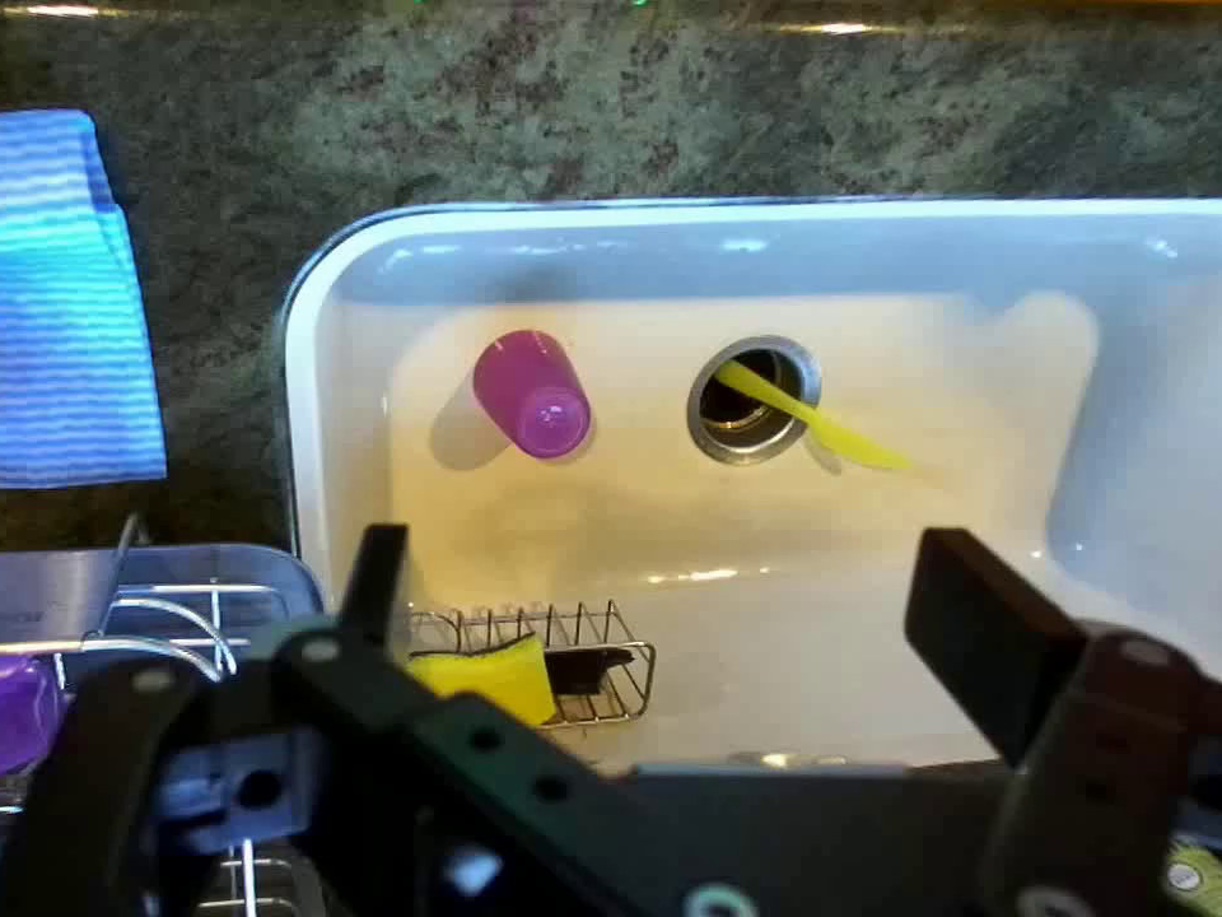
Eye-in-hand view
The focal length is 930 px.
**Question:** From the camera's view, which side of the yellow sponge should I push, right or left, to slide it away from the drain?
**Answer:** right

**Question:** Which way would a fan aimed from the purple cup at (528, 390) at the drain push the air, right or left as seen by the camera?
**Answer:** right

